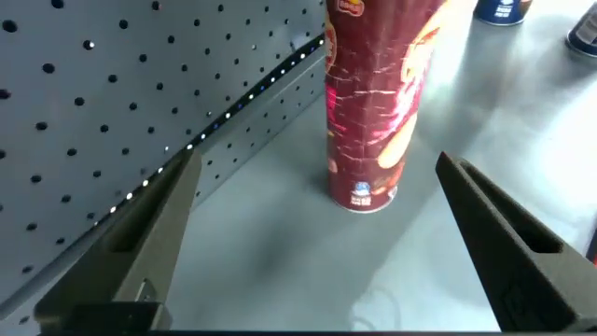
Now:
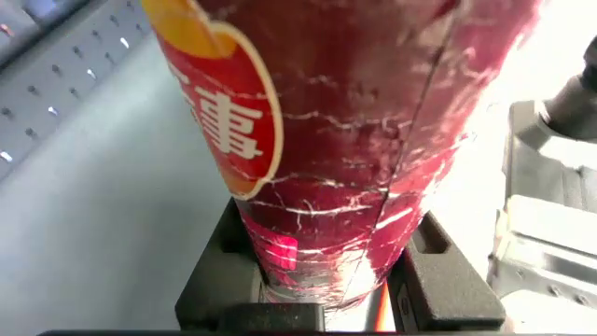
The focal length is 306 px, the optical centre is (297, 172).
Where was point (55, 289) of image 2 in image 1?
[266, 250]
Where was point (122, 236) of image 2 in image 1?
[318, 225]
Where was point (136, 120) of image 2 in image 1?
hidden
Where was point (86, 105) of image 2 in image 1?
[300, 112]
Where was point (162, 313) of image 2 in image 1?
[343, 297]
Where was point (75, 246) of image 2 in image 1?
[282, 222]
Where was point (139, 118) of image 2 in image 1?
hidden
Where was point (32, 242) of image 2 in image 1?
[253, 209]
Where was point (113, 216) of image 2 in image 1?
[312, 207]
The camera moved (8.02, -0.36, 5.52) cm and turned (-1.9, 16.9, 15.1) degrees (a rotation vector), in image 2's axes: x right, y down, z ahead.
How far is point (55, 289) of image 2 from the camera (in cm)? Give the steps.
Same point in image 1: (266, 250)
Lens distortion: small
With the camera's turn undone = (266, 250) rotated by (1.9, -16.9, -15.1) degrees = (193, 262)
Shift in x = 193 - 55 = 138 px
Pixels from centre = 193 - 297 = -104 px
Depth = (focal length · move right - pixels from centre · move ahead) / shift = (306 · 8.02 - (-104) · 5.52) / 138 = (2454.12 - (-574.08)) / 138 = 3028.2 / 138 = 21.9 cm
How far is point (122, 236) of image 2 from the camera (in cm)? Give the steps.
Same point in image 1: (318, 225)
Lens distortion: small
With the camera's turn undone = (318, 225) rotated by (1.9, -16.9, -15.1) degrees = (240, 220)
Shift in x = 240 - 122 = 118 px
Pixels from centre = 240 - 297 = -57 px
Depth = (focal length · move right - pixels from centre · move ahead) / shift = (306 · 8.02 - (-57) · 5.52) / 118 = (2454.12 - (-314.64)) / 118 = 2768.76 / 118 = 23.5 cm
